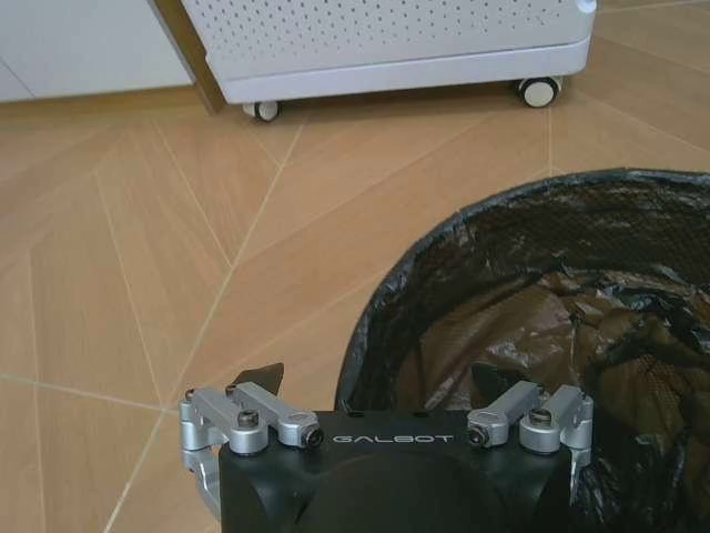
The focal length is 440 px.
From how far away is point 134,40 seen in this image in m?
0.722

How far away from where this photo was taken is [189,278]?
1.889ft

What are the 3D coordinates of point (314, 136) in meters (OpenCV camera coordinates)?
(-0.067, -0.222, 0.703)

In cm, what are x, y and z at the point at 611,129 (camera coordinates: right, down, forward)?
(33.9, -19.2, 57.4)

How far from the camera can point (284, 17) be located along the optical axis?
0.601 m

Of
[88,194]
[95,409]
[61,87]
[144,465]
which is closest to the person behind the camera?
[144,465]

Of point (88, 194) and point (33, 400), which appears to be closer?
point (33, 400)

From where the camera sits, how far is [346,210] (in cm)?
58.8

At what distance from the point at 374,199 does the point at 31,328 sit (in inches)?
19.41

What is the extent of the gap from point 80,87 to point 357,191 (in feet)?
2.063

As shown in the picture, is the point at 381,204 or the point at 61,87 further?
the point at 61,87

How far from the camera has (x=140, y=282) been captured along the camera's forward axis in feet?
1.938

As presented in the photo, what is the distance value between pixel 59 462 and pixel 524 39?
737 mm

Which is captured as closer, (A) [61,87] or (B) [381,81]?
(B) [381,81]

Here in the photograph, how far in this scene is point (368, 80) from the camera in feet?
2.151

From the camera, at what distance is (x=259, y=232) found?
599 mm

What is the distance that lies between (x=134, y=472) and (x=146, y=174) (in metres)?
0.492

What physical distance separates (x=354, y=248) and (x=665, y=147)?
1.332ft

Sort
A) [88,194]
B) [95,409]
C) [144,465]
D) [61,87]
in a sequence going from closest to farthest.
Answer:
[144,465], [95,409], [88,194], [61,87]

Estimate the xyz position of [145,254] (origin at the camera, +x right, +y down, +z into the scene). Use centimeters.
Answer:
(-30.0, -2.8, 62.1)

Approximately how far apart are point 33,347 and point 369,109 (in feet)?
1.936

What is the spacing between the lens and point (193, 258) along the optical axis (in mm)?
596

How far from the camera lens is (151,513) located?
16.04 inches
